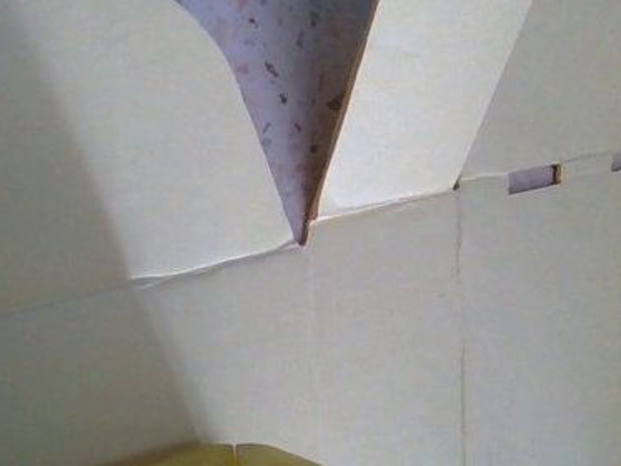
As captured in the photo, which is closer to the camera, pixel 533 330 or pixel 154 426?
pixel 154 426

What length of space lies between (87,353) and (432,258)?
67 mm

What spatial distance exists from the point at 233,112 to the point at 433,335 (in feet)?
0.20

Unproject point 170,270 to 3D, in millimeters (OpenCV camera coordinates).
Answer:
(-19, 5, 84)

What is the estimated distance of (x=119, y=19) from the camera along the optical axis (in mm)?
77

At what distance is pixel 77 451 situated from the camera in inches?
3.05

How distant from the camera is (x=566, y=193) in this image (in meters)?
0.15

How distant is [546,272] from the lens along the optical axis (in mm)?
148

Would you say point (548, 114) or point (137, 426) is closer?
point (137, 426)

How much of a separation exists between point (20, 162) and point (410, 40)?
56mm

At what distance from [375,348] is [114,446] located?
0.05m

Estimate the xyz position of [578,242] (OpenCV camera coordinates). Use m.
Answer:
(0.060, 0.002, 0.155)

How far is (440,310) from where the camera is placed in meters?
0.12

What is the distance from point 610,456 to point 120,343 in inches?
5.72

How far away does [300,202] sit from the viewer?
0.10 m

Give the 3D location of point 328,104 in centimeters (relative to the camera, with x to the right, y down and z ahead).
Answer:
(0.3, -2.0, 10.4)

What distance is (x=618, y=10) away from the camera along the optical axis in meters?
0.16

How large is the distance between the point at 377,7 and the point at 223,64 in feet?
0.07

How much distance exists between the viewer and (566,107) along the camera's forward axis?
0.15 m

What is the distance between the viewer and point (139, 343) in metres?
0.08

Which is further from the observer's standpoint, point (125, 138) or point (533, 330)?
point (533, 330)
